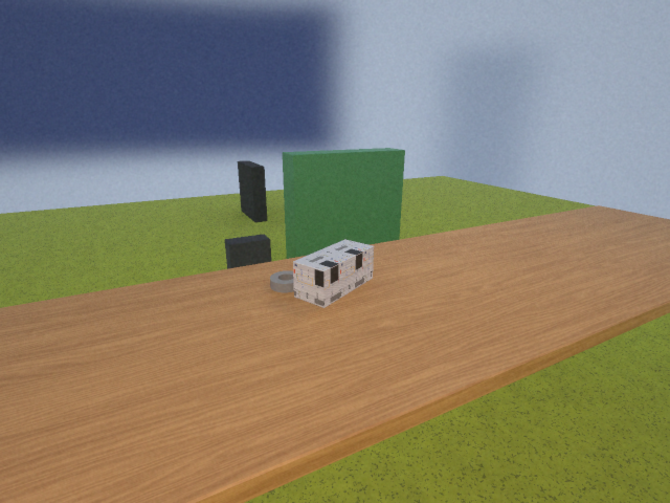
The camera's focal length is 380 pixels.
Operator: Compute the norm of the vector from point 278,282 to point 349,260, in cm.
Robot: 14
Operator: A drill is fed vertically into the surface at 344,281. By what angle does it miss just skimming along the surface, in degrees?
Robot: 0
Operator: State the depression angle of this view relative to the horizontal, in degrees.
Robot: 20
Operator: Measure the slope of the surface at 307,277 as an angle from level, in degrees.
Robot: 90
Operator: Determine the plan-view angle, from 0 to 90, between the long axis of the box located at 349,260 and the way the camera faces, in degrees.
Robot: 37
